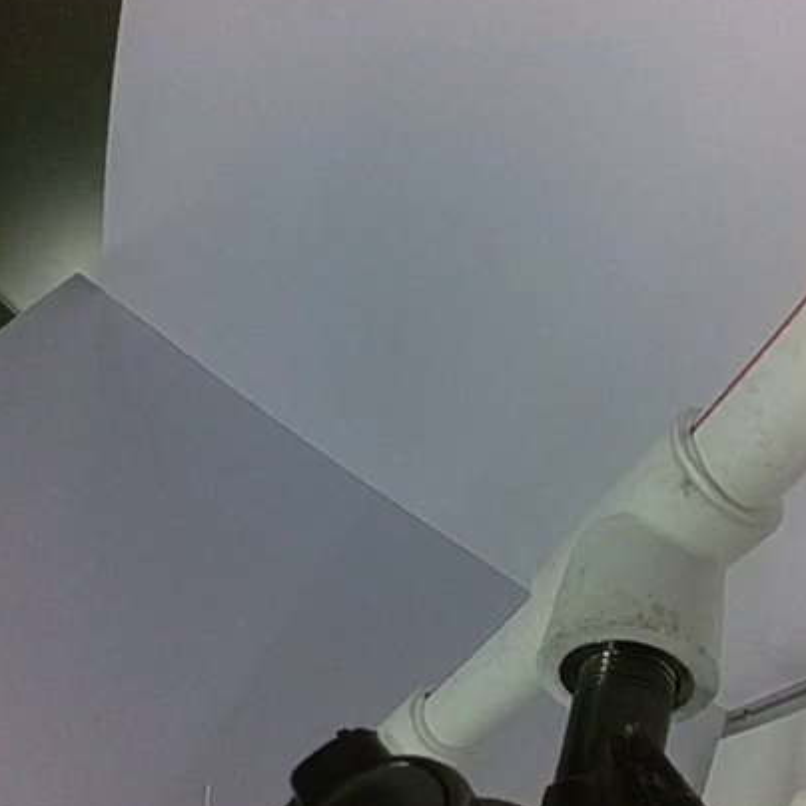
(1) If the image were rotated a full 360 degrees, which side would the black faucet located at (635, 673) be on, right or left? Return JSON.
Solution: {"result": "right"}
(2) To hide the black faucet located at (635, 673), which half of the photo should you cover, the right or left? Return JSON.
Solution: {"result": "right"}
